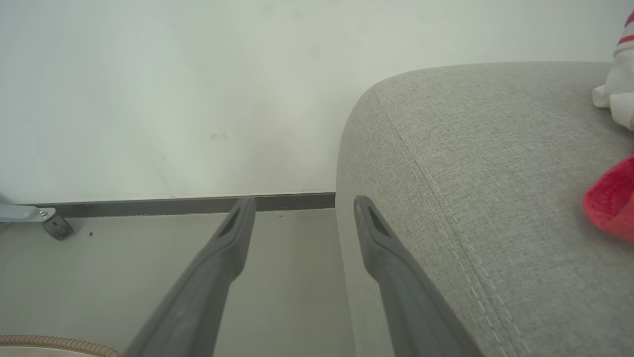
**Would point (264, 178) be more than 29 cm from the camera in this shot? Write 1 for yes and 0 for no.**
1

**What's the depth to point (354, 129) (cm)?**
Estimated at 33.0 cm.

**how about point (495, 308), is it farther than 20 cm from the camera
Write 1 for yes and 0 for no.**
0

